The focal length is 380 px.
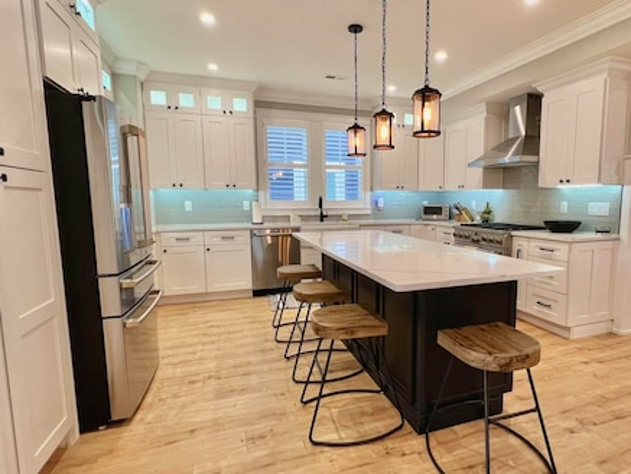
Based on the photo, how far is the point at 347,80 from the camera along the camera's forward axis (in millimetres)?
4933

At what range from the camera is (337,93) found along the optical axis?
5.54 meters

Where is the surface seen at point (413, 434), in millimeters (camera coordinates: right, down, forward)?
(563, 1101, 2015)

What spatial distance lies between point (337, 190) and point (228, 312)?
8.22ft

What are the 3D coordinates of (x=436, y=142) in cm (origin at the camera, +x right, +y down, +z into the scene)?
(199, -152, 581)

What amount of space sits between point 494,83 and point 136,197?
4006 millimetres

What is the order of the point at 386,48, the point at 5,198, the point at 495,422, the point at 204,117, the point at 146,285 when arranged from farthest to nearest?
the point at 204,117
the point at 386,48
the point at 146,285
the point at 495,422
the point at 5,198

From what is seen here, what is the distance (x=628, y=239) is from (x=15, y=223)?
4.34 meters

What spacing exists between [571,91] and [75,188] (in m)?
4.05

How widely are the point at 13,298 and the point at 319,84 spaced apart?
4355 mm

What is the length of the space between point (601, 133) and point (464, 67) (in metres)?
1.84

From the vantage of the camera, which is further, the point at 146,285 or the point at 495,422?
the point at 146,285

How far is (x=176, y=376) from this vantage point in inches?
117

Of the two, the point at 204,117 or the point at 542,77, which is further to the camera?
the point at 204,117

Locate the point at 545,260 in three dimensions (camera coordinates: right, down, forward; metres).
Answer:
(2.26, 0.23, 3.35)

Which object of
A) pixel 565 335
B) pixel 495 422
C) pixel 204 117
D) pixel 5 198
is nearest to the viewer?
pixel 5 198

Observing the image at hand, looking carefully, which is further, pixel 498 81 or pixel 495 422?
pixel 498 81

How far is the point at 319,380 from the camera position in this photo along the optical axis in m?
2.67

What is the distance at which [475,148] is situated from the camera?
4920 mm

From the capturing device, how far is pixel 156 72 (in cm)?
499

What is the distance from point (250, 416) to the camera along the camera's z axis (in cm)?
234

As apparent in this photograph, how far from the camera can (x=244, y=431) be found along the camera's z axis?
220 centimetres

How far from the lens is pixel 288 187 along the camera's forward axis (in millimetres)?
5700
